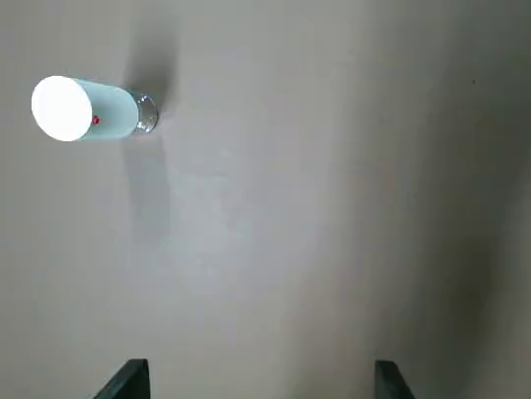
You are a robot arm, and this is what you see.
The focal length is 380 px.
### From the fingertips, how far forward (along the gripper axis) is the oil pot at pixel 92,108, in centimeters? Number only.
22.3

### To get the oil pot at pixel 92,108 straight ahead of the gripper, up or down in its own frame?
up

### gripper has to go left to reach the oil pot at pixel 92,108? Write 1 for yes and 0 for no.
1

